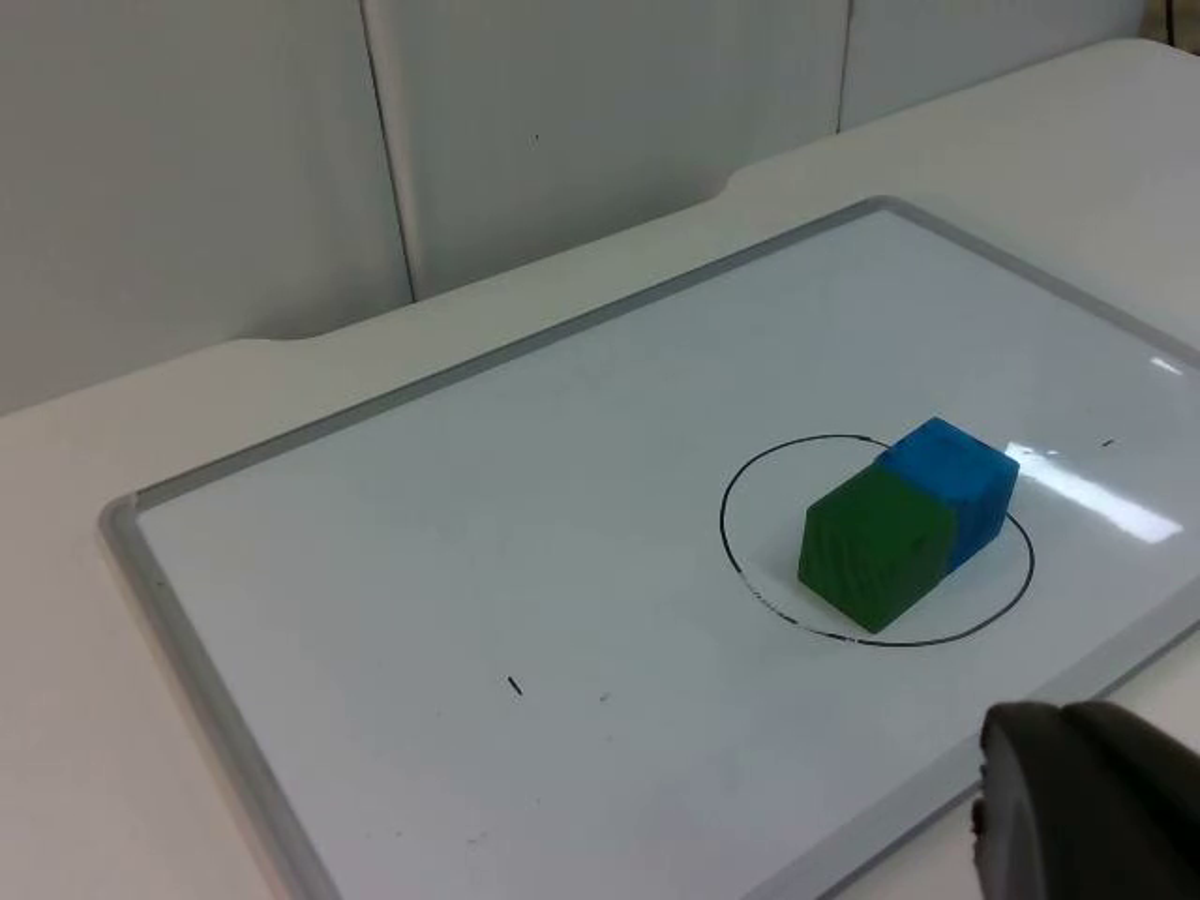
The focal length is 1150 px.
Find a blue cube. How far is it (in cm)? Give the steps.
Location: (957, 479)
Edges: (921, 426), (994, 532)
Size in pixels = √((994 − 921)² + (532 − 426)²) = 129 px
Physical size ≈ 6.2 cm
Distance from the camera = focal length × physical size ÷ size in pixels = 1150 × 6.2 ÷ 129 = 55.3 cm
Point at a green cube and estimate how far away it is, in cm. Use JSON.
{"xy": [872, 544], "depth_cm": 50.0}
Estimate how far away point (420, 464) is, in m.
0.632
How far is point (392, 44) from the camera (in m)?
0.690
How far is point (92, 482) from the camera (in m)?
0.635
